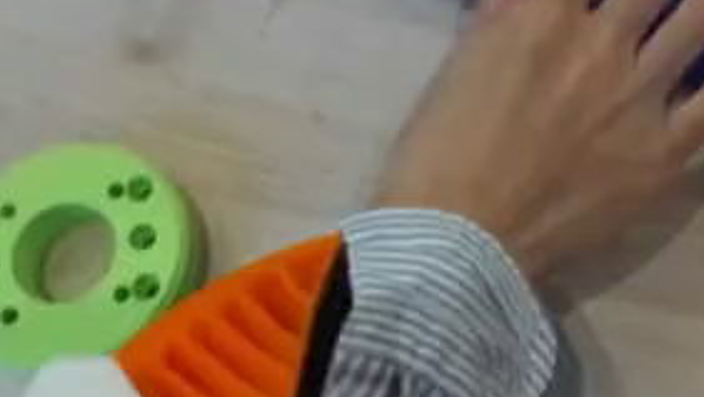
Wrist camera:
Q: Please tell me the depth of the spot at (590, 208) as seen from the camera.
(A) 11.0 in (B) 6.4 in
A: A
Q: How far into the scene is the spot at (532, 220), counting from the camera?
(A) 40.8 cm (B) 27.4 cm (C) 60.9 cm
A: B
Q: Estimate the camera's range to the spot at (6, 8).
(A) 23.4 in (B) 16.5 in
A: B
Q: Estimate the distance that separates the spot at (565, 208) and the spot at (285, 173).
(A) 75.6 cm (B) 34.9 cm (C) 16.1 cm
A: C
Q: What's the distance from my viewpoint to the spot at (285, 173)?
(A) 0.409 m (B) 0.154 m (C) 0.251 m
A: A
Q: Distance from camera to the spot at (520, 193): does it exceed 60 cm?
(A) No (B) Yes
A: A
